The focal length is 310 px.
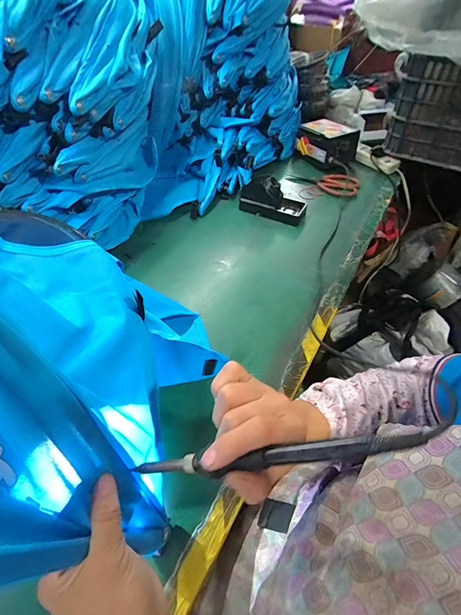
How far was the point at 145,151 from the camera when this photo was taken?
2.172ft

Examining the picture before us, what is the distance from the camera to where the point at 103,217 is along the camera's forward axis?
23.09 inches

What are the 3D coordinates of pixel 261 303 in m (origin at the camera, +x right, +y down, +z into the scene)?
(0.058, -0.008, 0.583)

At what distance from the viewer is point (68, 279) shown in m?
0.346

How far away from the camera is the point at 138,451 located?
29.3cm

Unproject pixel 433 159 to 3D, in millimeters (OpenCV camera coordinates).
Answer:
(458, -335, 711)

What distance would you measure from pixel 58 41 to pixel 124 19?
0.153m

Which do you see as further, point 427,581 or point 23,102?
point 23,102

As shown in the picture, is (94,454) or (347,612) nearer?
(347,612)

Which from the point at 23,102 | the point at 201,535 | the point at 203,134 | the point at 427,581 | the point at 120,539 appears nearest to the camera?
the point at 427,581

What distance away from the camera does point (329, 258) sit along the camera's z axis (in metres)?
0.646

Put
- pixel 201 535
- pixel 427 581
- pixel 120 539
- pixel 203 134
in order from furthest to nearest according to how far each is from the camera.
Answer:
1. pixel 203 134
2. pixel 201 535
3. pixel 120 539
4. pixel 427 581

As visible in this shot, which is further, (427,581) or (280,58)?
(280,58)

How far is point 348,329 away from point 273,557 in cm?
80.5

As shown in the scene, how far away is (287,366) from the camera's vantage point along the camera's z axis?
489mm

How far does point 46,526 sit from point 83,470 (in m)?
0.039

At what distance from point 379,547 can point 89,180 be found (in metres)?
0.605

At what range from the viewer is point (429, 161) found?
72.5 centimetres

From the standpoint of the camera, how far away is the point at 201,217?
741mm

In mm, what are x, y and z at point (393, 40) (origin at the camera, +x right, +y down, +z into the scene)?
(266, -436, 513)

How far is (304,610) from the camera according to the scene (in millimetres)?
197

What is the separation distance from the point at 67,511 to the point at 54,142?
1.687 feet

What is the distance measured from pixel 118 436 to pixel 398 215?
32.55 inches
